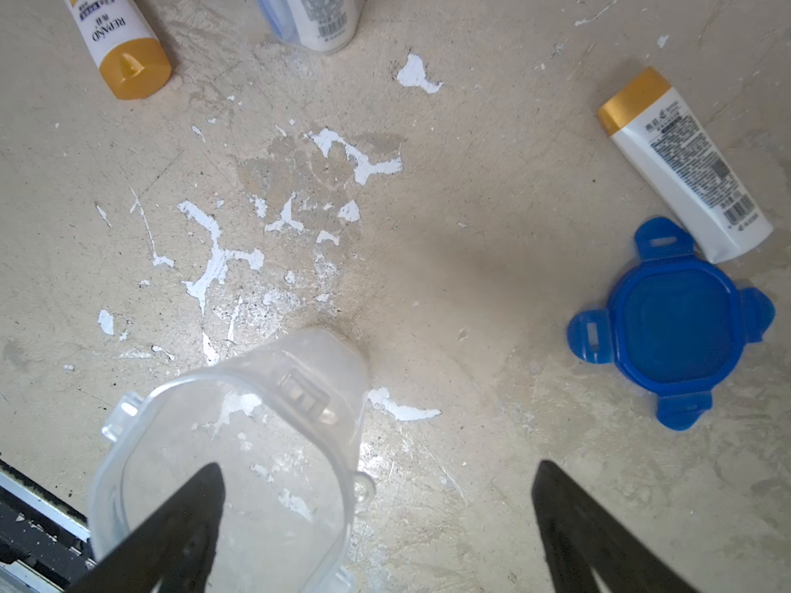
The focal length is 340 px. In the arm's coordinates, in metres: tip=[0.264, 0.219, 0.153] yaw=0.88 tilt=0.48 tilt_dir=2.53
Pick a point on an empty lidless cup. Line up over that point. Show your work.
Empty lidless cup: pixel (235, 460)
Where the gripper would land: (386, 369)
Error right in the image ≈ -0.108 m
Error up in the image ≈ -0.063 m
Image right, in the arm's axes = (cos(yaw), sin(yaw)) = (cos(0.88), sin(0.88)) = (0.637, 0.771)
Image up, in the arm's axes = (-sin(yaw), cos(yaw)) = (-0.771, 0.637)
Move = error right * image right + error up * image up = -0.108 * (0.637, 0.771) + (-0.063) * (-0.771, 0.637) = (-0.020, -0.123) m
Goal = tip + move = (0.264, 0.219) + (-0.020, -0.123) = (0.244, 0.096) m
Length of the move = sqrt((-0.020)^2 + (-0.123)^2) = 0.125 m
Lined up already (within 0.02 m)? 0.125 >= 0.02, so no
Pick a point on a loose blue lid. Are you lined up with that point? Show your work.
Loose blue lid: pixel (666, 323)
Where the gripper would land: (386, 369)
Error right in the image ≈ 0.183 m
Error up in the image ≈ 0.032 m
Image right, in the arm's axes = (cos(yaw), sin(yaw)) = (cos(0.88), sin(0.88)) = (0.637, 0.771)
Image up, in the arm's axes = (-sin(yaw), cos(yaw)) = (-0.771, 0.637)
Move = error right * image right + error up * image up = 0.183 * (0.637, 0.771) + 0.032 * (-0.771, 0.637) = (0.092, 0.161) m
Goal = tip + move = (0.264, 0.219) + (0.092, 0.161) = (0.356, 0.380) m
Length of the move = sqrt(0.092^2 + 0.161^2) = 0.185 m
Lined up (within 0.02 m)? 0.185 >= 0.02, so no
